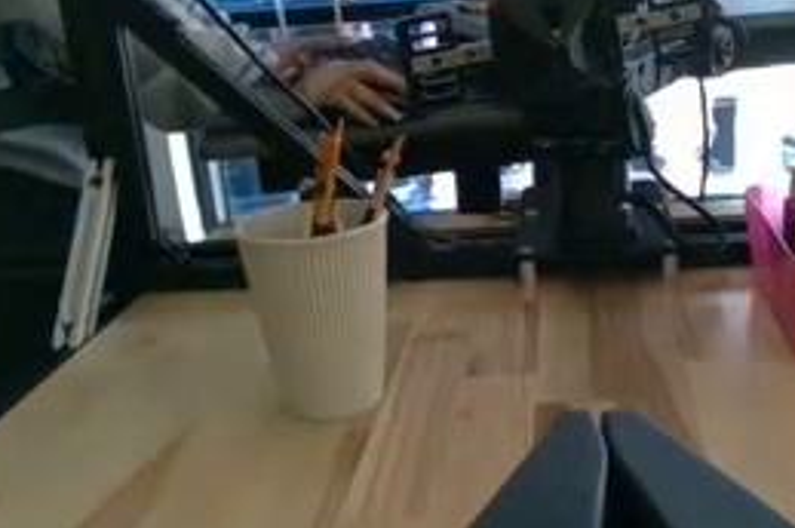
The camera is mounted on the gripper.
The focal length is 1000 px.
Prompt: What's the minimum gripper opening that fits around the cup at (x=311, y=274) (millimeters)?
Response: approx. 69mm

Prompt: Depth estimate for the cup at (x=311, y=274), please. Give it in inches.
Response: approx. 20.3in

